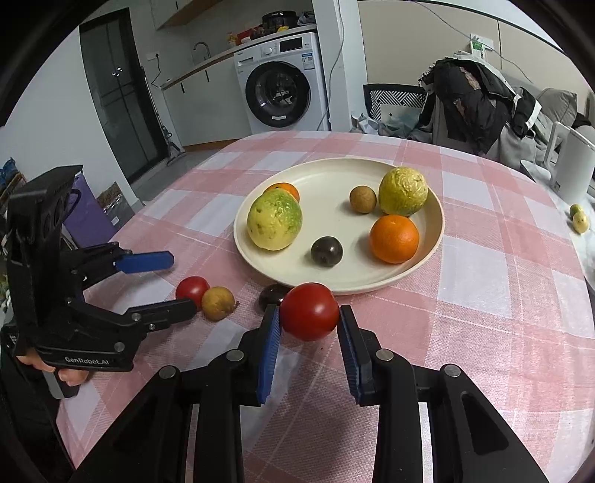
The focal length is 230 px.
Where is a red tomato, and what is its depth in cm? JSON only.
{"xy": [309, 311], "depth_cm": 11.2}
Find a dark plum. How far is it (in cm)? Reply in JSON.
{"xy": [270, 294], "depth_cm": 15.7}
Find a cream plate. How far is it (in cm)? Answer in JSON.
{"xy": [353, 271], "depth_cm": 17.9}
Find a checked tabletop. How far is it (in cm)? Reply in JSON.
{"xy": [483, 334], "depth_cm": 12.4}
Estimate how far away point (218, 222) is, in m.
0.260
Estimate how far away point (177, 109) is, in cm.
169.0
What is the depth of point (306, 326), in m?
0.112
